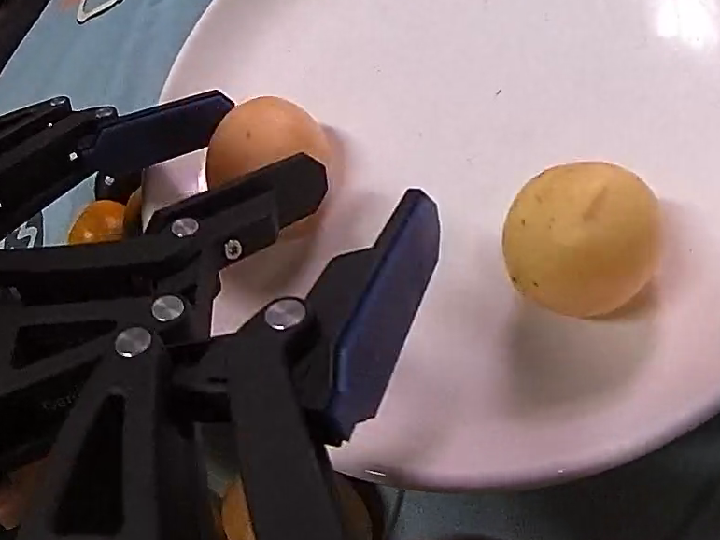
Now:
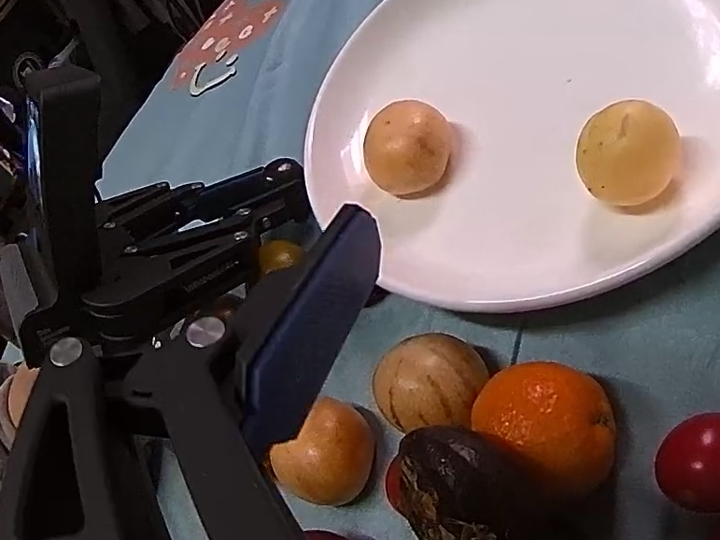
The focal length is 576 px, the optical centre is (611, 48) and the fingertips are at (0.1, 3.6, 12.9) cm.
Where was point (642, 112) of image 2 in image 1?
[622, 189]
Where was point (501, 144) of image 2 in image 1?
[400, 172]
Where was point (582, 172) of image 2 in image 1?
[511, 251]
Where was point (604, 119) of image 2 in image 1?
[562, 183]
